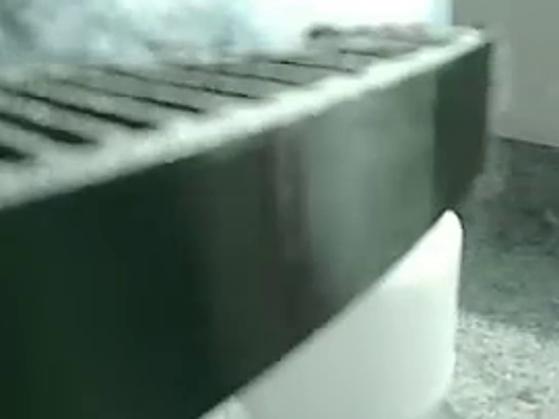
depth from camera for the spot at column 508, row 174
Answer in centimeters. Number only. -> 44.6
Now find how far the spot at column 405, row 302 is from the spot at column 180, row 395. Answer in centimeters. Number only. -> 4.5
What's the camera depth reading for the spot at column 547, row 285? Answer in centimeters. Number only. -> 36.7
